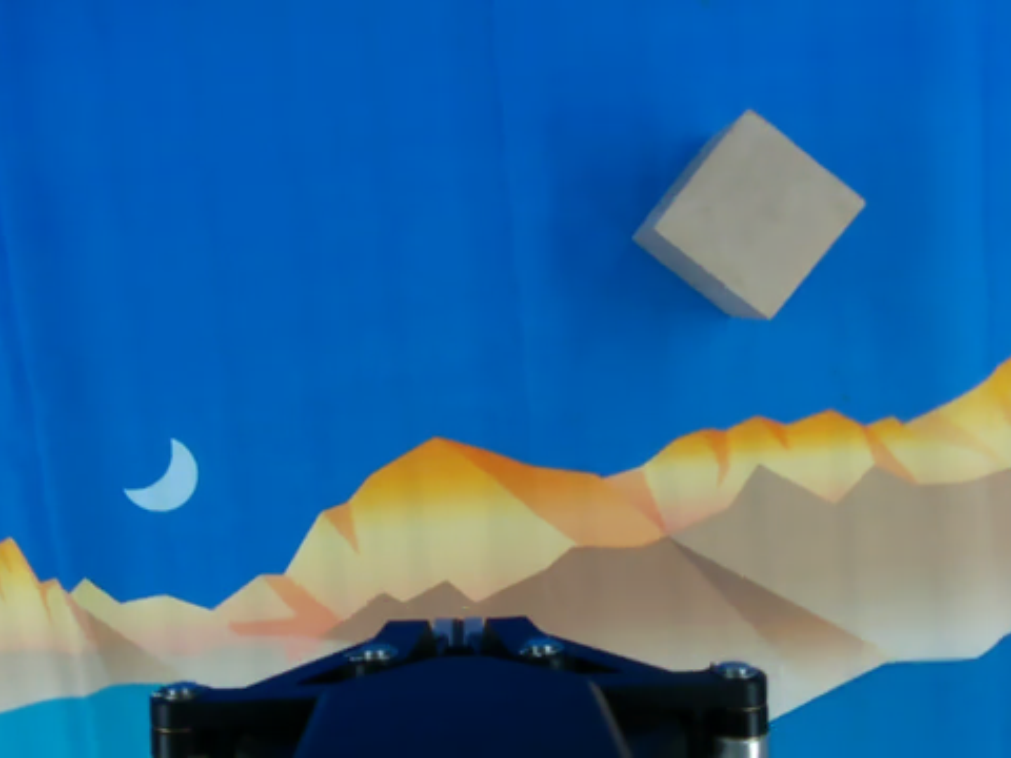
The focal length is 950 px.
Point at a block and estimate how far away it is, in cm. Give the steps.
Position in the image: (750, 215)
Opposite edges: (687, 170), (810, 268)
Span in pixels = √((810 − 687)² + (268 − 170)²) = 157 px
Physical span ≈ 6.2 cm
Distance = focal length × physical span / span in pixels = 950 × 6.2 / 157 = 37.5 cm
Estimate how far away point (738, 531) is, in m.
0.446
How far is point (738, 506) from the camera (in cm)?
44.5
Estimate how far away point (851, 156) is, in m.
0.428
